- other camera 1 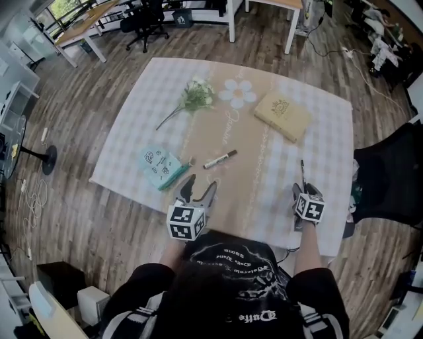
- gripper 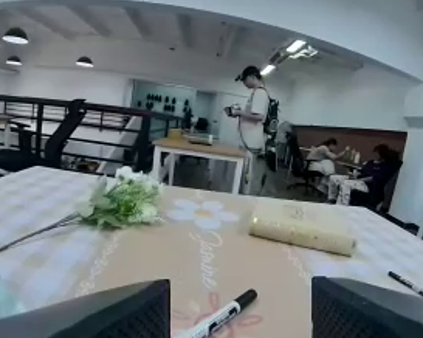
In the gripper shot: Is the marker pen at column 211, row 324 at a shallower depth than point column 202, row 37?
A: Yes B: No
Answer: A
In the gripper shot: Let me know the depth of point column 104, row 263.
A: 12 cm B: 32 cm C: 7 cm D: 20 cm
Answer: B
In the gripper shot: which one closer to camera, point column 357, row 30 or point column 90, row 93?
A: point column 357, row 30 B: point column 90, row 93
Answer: A
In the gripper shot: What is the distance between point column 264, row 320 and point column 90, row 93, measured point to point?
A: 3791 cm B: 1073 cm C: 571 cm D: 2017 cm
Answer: C
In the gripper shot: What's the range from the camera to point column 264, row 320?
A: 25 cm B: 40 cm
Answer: A
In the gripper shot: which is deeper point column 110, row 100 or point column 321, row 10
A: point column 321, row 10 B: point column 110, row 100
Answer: B
